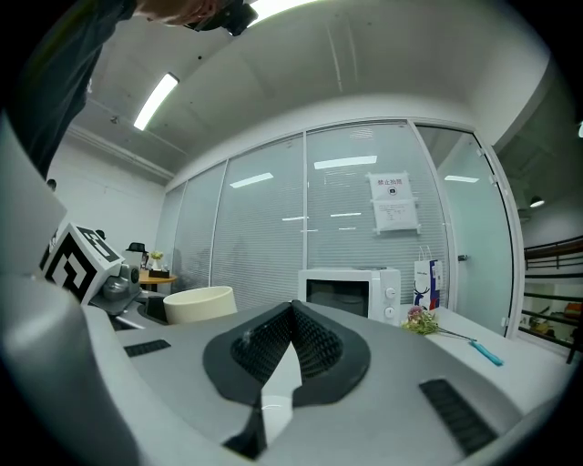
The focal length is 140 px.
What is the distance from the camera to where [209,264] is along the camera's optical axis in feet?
4.661

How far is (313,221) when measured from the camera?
105.8 centimetres

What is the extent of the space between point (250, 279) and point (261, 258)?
23.5 centimetres

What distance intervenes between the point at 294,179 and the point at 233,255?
3.051 ft

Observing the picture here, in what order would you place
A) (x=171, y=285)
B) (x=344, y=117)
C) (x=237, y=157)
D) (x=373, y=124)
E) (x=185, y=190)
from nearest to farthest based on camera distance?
(x=373, y=124)
(x=344, y=117)
(x=237, y=157)
(x=171, y=285)
(x=185, y=190)

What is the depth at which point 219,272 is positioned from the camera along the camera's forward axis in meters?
1.335

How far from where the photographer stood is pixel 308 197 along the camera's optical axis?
1111mm

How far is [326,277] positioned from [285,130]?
1.613 meters

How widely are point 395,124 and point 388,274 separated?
4.722 ft

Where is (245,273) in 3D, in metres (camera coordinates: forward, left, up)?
(1.208, 0.428, -0.368)

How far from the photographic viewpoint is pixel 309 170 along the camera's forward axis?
1.154 meters

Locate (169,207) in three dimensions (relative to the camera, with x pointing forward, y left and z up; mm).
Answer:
(2170, 2404, 507)

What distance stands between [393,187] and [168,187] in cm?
390.5

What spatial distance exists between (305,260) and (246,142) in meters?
1.688

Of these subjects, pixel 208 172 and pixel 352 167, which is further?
pixel 208 172

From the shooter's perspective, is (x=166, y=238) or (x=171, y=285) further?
(x=166, y=238)

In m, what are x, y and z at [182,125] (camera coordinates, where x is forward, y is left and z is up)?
(1.895, 2.199, 2.188)

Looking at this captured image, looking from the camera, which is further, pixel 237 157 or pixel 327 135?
pixel 237 157

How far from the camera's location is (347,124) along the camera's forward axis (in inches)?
43.07

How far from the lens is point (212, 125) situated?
2015 millimetres

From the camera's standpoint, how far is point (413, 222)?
779 mm

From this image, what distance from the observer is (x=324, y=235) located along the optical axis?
3.311ft

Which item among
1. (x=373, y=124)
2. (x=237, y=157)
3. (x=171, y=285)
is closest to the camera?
(x=373, y=124)
